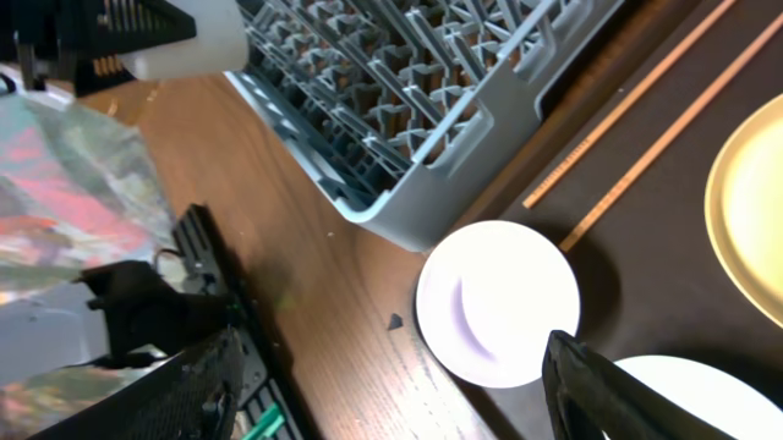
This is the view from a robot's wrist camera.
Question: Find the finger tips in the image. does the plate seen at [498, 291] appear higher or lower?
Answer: higher

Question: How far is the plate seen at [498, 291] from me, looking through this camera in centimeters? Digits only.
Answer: 33.1

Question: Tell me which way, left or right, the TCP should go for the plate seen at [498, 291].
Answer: right

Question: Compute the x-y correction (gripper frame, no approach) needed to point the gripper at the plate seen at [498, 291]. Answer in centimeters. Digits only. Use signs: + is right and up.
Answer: (9.1, -12.2)

